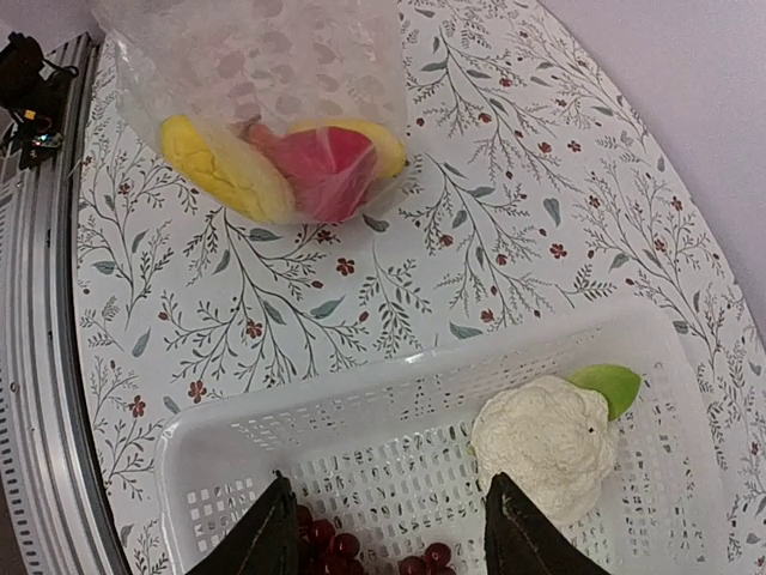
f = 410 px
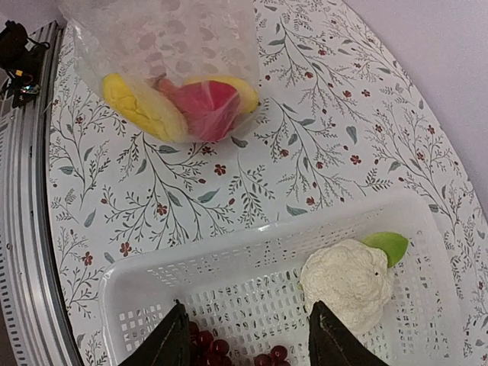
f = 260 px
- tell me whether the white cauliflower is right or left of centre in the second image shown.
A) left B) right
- B
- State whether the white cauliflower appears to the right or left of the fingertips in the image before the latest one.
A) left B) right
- B
